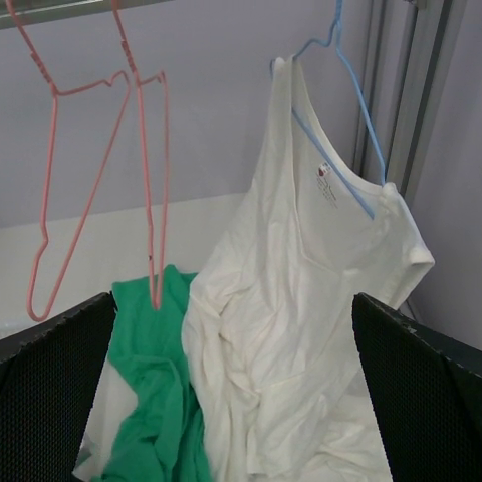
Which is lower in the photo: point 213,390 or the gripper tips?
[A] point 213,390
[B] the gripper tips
[A] point 213,390
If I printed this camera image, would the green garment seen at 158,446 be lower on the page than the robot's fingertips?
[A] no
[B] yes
[B] yes
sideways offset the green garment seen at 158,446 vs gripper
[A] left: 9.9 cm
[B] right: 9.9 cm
[A] left: 9.9 cm
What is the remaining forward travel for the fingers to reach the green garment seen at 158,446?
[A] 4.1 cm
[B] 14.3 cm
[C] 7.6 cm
[A] 4.1 cm
